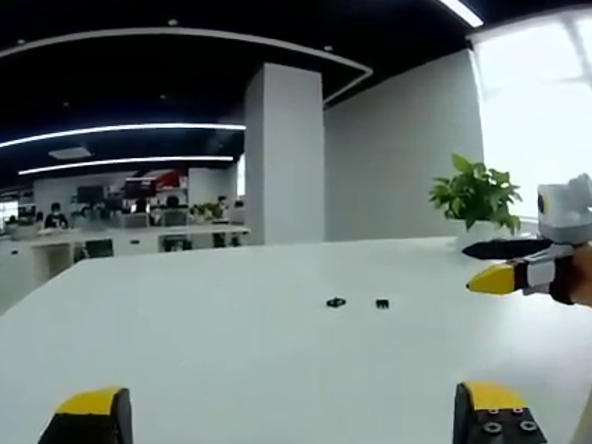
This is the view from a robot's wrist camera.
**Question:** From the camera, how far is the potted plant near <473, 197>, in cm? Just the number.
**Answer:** 88.3

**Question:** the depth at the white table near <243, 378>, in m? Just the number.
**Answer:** 0.234

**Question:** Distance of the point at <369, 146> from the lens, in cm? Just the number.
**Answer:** 351.0

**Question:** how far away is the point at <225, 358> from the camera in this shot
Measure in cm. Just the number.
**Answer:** 27.0

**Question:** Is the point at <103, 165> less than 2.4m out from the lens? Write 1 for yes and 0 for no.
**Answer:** 0

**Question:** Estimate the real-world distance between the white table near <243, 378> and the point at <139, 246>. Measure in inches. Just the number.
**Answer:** 90.5

